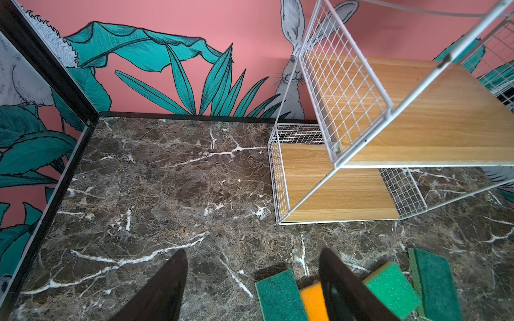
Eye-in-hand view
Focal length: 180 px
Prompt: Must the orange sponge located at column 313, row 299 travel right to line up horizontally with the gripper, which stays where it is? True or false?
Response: false

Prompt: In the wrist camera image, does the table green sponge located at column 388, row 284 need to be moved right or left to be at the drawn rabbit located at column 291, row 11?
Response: left

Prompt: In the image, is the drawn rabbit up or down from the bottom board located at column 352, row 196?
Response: up

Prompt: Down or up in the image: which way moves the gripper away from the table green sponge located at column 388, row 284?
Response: up

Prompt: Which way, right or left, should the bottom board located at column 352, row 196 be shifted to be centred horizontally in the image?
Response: left

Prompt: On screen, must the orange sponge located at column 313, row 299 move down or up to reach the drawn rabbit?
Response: up

